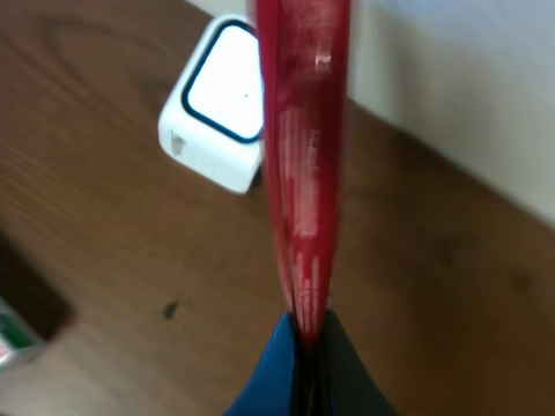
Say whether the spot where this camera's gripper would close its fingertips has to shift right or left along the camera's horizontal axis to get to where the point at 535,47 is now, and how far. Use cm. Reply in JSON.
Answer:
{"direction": "right", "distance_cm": 17.4}

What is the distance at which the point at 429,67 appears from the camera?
12.28 inches

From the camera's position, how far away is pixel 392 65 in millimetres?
332

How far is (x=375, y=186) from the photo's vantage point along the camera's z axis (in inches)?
14.89

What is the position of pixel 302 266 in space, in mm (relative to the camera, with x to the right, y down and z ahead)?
(6, 13, 81)

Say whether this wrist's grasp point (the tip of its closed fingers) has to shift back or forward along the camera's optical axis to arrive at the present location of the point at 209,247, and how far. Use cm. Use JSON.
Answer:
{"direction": "forward", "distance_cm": 24.9}

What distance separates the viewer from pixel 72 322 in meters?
0.32

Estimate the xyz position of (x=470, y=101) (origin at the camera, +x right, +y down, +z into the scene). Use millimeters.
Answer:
(170, -94, 318)

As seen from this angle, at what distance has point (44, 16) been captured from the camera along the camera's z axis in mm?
374

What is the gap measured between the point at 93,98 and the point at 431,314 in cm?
38.3

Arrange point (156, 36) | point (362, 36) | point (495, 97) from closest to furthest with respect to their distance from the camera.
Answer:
point (495, 97), point (362, 36), point (156, 36)

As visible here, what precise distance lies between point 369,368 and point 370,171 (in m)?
0.19

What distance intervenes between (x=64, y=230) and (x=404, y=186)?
32.0 cm

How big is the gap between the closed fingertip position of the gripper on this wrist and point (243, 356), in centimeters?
25.2

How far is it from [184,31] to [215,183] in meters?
0.17

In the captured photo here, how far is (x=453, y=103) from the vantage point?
33.0cm

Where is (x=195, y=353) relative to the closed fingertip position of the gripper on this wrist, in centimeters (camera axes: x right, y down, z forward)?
(-7.4, 8.8, 22.7)

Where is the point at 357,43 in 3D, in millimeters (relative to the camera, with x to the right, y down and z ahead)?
(73, -149, 334)

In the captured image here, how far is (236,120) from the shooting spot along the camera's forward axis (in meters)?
0.30

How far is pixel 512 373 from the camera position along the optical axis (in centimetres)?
35.0

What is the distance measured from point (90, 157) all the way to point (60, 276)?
0.11 meters

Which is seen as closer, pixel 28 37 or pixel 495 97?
pixel 495 97

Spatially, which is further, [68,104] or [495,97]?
[68,104]

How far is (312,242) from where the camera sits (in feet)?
0.26

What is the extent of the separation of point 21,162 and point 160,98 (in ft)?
0.43

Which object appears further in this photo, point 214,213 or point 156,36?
point 156,36

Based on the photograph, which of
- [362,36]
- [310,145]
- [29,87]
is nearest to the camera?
[310,145]
